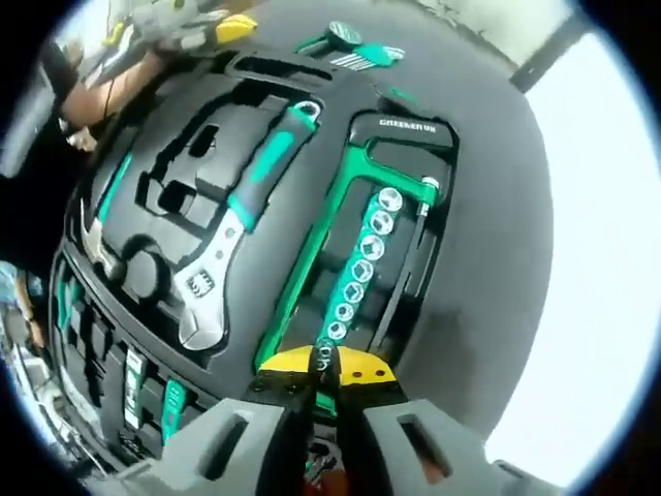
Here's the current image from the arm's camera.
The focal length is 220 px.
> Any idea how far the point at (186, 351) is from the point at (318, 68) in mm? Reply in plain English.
Best guess: 257 mm.
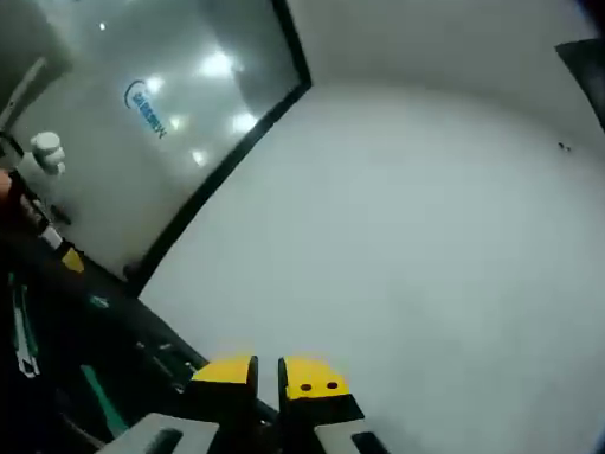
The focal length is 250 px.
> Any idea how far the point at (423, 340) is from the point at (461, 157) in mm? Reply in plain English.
Best guess: 725 mm.
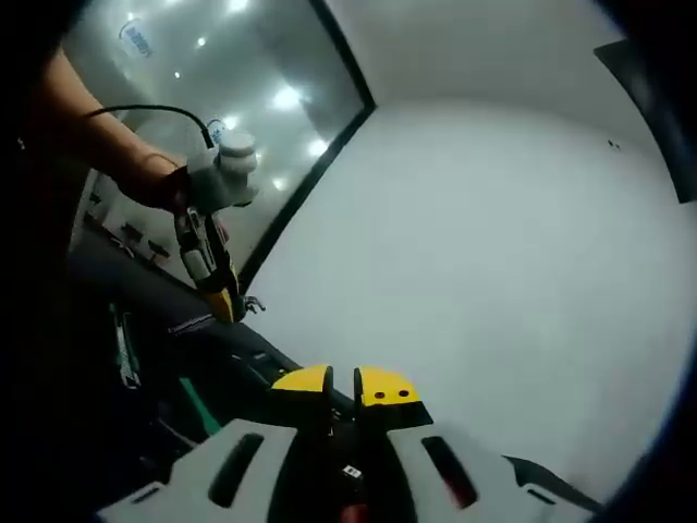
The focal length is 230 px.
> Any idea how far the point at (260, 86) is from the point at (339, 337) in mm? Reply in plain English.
Best guess: 1042 mm.
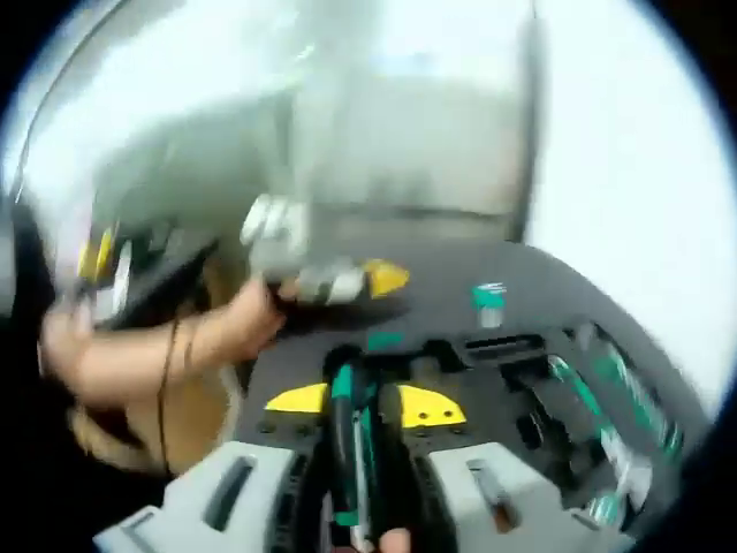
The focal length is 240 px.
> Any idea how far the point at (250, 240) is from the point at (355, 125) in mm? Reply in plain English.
Best guess: 520 mm.
